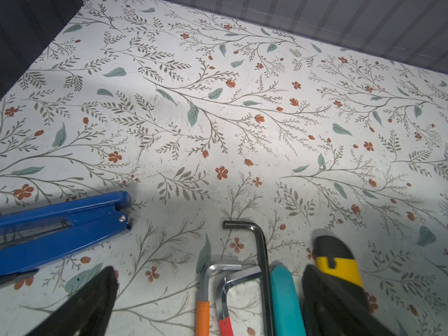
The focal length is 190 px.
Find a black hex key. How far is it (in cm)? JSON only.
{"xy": [260, 247], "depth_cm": 20.1}
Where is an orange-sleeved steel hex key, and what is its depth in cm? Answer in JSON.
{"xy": [203, 310], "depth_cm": 16.4}
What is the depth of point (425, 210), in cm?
25.2
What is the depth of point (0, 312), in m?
0.153
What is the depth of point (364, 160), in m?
0.274
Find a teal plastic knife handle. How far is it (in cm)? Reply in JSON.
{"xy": [286, 297], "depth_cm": 17.7}
